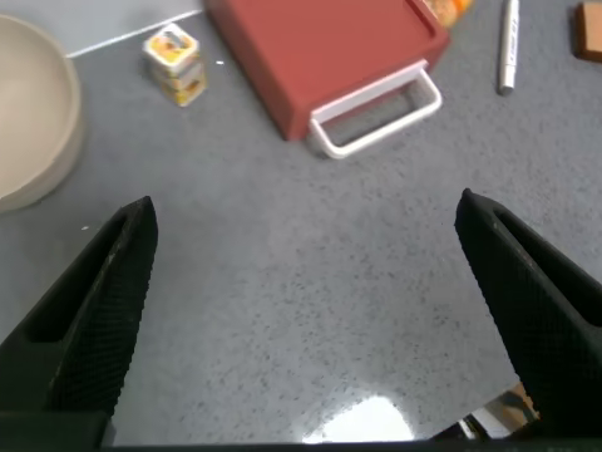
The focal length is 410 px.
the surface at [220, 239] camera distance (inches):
17.0
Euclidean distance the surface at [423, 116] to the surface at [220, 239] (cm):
26.1
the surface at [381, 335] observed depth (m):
0.426
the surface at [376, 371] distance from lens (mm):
416
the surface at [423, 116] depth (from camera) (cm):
45.5
